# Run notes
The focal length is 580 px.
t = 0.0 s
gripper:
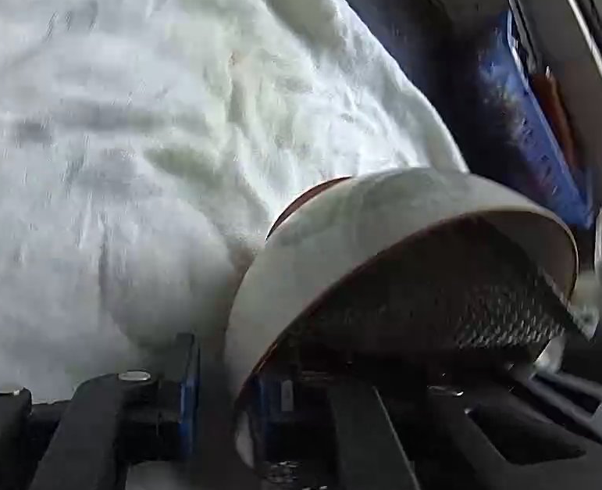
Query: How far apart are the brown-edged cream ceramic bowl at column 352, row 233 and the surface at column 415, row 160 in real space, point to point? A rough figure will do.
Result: Straight line: 201 mm.
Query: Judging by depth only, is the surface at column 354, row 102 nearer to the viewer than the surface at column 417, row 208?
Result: nope
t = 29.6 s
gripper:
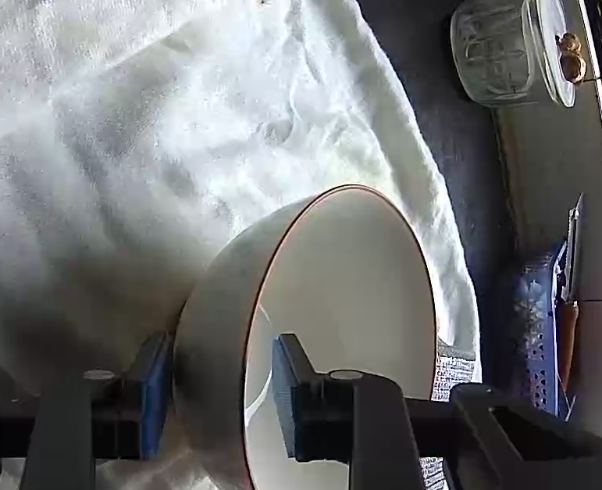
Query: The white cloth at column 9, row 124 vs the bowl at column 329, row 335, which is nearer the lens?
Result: The white cloth, it seems.
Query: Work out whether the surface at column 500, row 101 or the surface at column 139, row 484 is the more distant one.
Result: the surface at column 500, row 101
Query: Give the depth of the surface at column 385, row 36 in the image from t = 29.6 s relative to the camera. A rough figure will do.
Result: Somewhere near 336 mm.
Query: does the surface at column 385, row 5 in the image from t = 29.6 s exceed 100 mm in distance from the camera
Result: yep
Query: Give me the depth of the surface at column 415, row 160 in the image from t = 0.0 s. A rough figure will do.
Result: It's roughly 311 mm from the lens.
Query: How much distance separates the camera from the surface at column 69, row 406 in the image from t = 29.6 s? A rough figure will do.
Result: The depth is 85 mm.
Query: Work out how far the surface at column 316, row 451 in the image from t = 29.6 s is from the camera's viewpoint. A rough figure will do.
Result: The surface at column 316, row 451 in the image from t = 29.6 s sits about 106 mm away.
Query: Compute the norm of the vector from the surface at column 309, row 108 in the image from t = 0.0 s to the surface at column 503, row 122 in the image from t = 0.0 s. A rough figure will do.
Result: Around 194 mm.
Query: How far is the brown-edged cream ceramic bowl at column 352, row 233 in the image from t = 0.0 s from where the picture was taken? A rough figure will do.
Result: Roughly 121 mm from the viewpoint.
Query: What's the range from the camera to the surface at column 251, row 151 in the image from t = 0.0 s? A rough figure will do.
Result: The surface at column 251, row 151 in the image from t = 0.0 s sits about 207 mm away.
